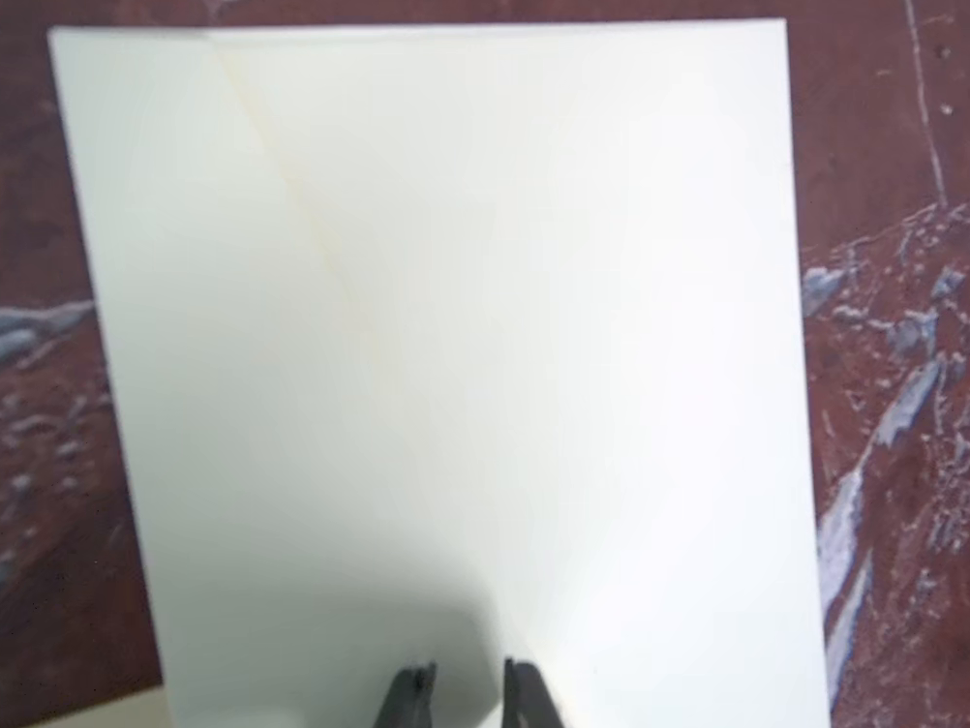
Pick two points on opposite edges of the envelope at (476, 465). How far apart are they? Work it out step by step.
Real size ≈ 11.3 cm
Edges: (130, 488), (809, 444)
Size in pixels = √((809 - 130)² + (488 - 444)²) = 680 px
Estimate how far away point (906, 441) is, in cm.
13.0
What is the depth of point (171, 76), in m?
0.083
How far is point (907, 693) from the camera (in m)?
0.135
